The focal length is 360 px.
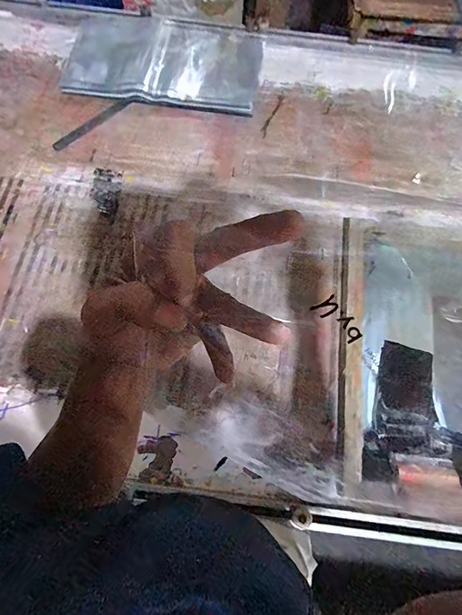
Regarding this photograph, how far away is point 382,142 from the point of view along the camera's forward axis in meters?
0.91

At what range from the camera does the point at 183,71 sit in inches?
36.85

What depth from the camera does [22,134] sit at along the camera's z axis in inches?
35.53

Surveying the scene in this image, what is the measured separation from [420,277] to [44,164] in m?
0.91

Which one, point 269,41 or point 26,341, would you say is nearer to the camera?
point 26,341

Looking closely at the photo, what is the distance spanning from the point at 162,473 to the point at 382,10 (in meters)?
1.51

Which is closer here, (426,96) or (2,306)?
(2,306)

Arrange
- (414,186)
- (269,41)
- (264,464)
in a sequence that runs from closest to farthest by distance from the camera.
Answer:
(264,464) → (414,186) → (269,41)

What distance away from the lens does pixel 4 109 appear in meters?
0.91

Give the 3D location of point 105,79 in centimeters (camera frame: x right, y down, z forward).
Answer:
(-32.2, -58.5, 92.3)

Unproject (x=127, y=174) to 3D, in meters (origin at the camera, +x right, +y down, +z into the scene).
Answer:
(-0.252, -0.325, 0.880)

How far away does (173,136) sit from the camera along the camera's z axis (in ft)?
2.95

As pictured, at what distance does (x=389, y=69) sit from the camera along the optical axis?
3.127ft

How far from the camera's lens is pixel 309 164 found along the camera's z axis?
90.9 centimetres

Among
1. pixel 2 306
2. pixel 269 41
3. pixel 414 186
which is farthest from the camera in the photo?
pixel 269 41

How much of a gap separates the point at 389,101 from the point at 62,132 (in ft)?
2.78

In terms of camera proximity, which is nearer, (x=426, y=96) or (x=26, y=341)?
(x=26, y=341)

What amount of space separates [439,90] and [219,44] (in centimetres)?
60.0

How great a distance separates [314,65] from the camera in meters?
0.97

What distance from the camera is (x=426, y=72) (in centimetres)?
95.2

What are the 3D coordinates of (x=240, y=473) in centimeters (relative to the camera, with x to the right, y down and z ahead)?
(1.8, 30.1, 65.5)

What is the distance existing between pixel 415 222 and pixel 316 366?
40.3 cm

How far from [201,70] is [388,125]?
50.7 cm
